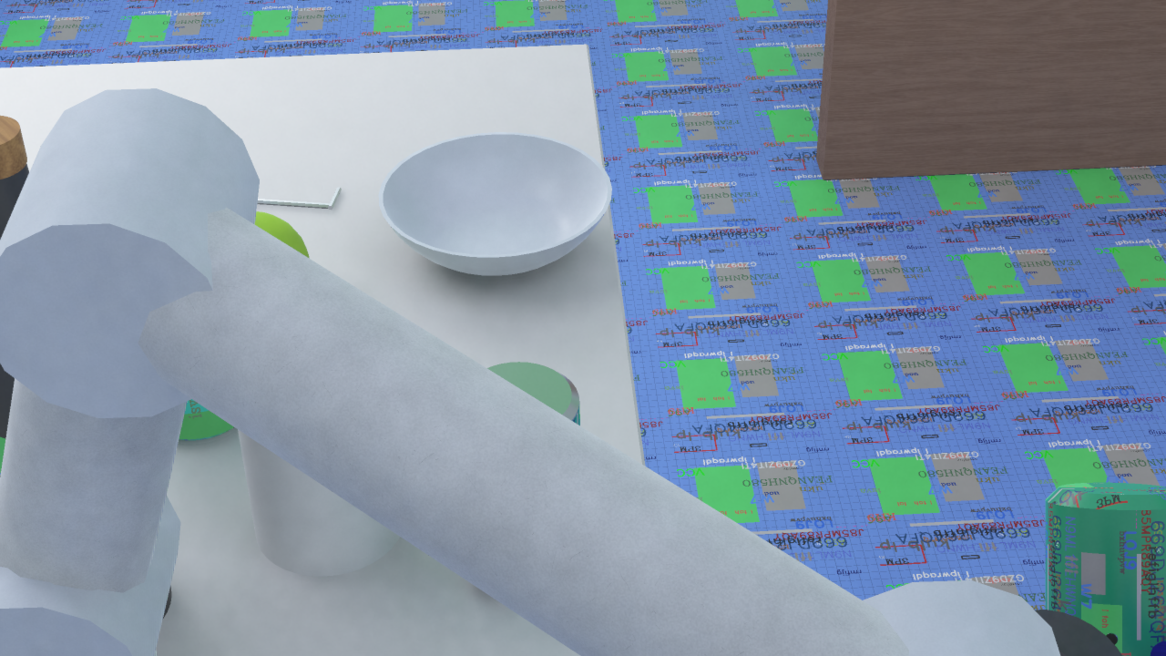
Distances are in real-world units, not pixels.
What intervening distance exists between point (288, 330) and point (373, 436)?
49mm

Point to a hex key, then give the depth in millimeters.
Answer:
(302, 203), 1306 millimeters

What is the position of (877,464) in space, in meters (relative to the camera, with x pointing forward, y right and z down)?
(2.368, 0.391, 0.181)

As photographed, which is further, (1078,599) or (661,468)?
(661,468)

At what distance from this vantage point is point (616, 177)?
2953 mm

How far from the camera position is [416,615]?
0.976 meters

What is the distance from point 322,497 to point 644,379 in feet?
5.153

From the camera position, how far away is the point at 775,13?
3.422 meters

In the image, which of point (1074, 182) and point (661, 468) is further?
point (1074, 182)

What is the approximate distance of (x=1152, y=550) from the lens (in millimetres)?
776

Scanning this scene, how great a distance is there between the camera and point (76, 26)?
3.415 metres

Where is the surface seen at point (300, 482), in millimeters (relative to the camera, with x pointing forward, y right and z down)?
(959, -152, 83)

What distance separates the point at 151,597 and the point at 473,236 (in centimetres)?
54.5

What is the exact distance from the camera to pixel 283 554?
0.998 m

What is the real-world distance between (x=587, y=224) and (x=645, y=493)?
0.669 metres

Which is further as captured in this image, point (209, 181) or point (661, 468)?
point (661, 468)

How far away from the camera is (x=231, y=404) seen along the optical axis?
0.624 metres

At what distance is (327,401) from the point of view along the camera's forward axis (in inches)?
23.90
